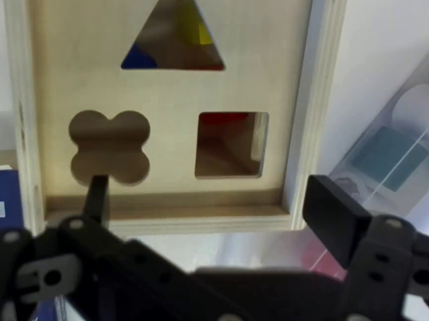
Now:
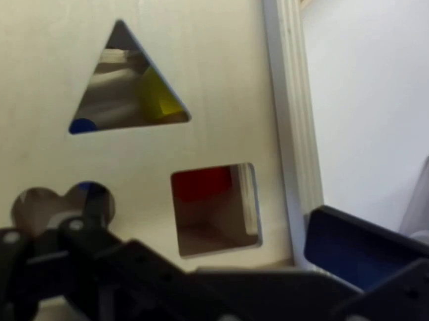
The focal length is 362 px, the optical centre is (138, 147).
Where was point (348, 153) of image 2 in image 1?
out of view
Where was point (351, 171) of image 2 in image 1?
[378, 17]
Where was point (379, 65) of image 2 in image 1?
out of view
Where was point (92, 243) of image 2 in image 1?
on the gripper
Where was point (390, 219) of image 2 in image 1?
[399, 72]
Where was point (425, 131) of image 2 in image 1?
out of view
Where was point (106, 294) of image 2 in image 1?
on the gripper
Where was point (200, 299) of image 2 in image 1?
on the gripper
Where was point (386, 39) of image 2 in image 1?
out of view
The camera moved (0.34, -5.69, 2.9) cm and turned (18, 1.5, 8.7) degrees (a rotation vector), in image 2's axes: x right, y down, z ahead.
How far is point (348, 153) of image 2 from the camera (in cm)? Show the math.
Same point in image 1: out of view, so can't triangulate
Depth ≈ 29.7 cm
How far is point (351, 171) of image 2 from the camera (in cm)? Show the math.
Same point in image 1: (378, 17)
Lens distortion: small
With the camera's turn undone = (378, 17) rotated by (-18, -1.5, -8.7) degrees = (336, 106)
Parallax in y = 106 − 171 = -65 px
Pixels from centre = 106 − 147 = -41 px
Depth = (focal length × move down − pixels from centre × move ahead) / parallax = (362 × (-5.69) − (-41) × 2.9) / (-65) = (-2059.78 − (-118.9)) / (-65) = -1940.88 / (-65) = 29.9 cm
